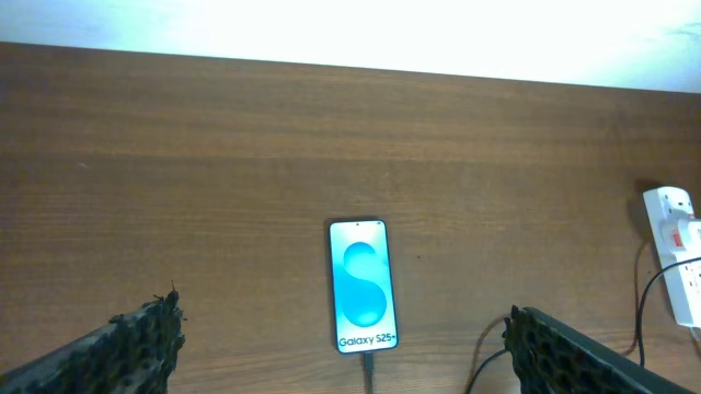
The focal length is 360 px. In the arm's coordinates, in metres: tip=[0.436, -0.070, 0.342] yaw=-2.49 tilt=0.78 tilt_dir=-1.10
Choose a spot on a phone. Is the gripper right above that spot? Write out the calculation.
Phone: at (362, 269)
Spot straight below the gripper: (296, 313)
Error right in the image ≈ 0.078 m
Error up in the image ≈ 0.053 m
Image right, in the arm's axes = (cos(yaw), sin(yaw)) = (cos(-2.49), sin(-2.49)) = (-0.795, -0.606)
Image up, in the arm's axes = (-sin(yaw), cos(yaw)) = (0.606, -0.795)
Move = error right × image right + error up × image up = 0.078 × (-0.795, -0.606) + 0.053 × (0.606, -0.795) = (-0.030, -0.089) m
New position = tip + move = (0.436, -0.070) + (-0.030, -0.089) = (0.406, -0.159) m
Length of the move = √((-0.030)² + (-0.089)²) = 0.094 m
Lined up (within 0.02 m)? 0.094 ≥ 0.02, so no
